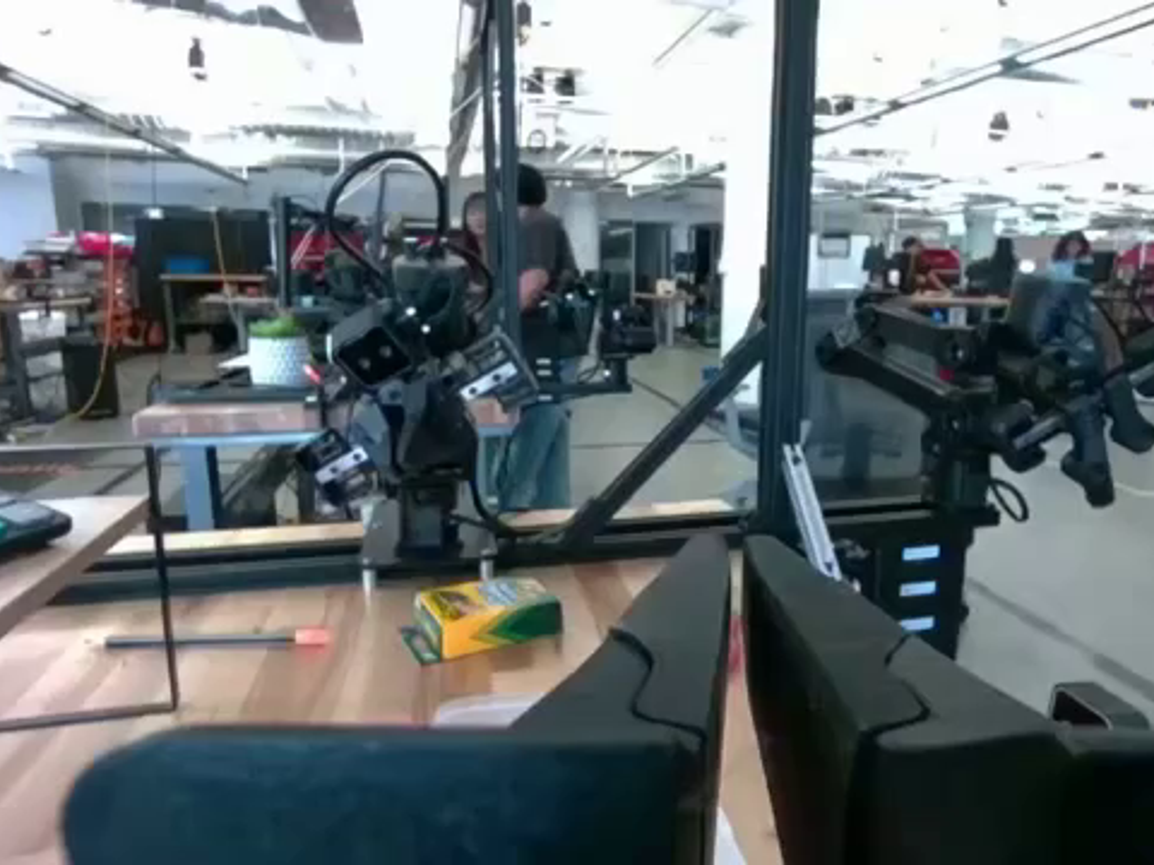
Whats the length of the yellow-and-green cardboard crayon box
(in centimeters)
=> 11.2 cm
